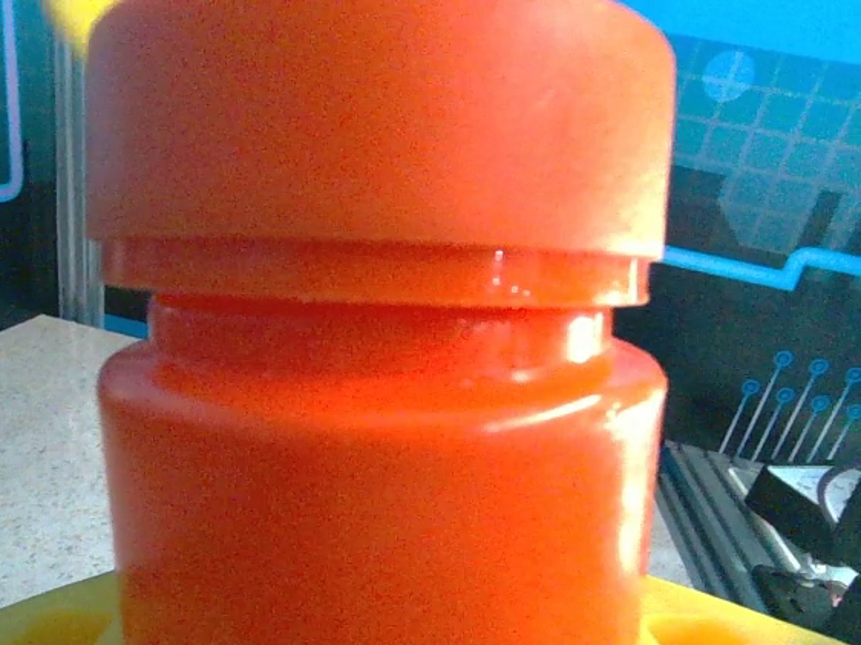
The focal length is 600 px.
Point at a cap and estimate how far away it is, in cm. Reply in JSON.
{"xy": [379, 123], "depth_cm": 4.1}
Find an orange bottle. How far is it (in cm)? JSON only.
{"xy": [379, 506], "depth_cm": 4.5}
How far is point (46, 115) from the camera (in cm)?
63.9
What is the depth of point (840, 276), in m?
0.59
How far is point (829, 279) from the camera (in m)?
0.59
